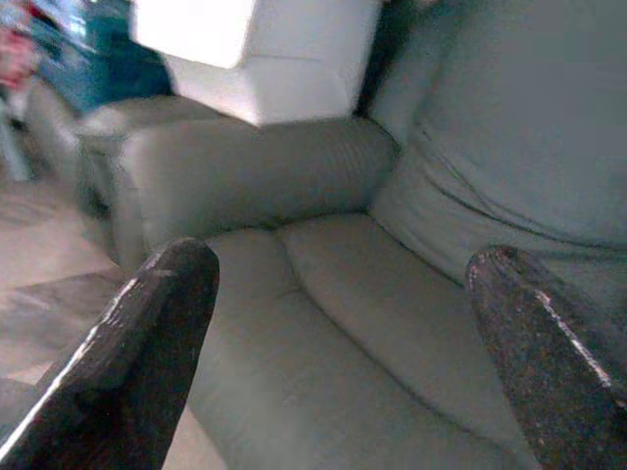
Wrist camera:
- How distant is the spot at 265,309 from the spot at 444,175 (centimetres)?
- I get 42.7 centimetres.
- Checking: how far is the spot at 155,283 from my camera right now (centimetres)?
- 7.2 centimetres.
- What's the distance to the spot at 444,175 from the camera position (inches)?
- I'd estimate 29.5 inches.
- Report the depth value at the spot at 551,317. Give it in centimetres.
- Around 6.7 centimetres.
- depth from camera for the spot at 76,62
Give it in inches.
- That's 38.9 inches.
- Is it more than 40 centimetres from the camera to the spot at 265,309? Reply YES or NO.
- YES
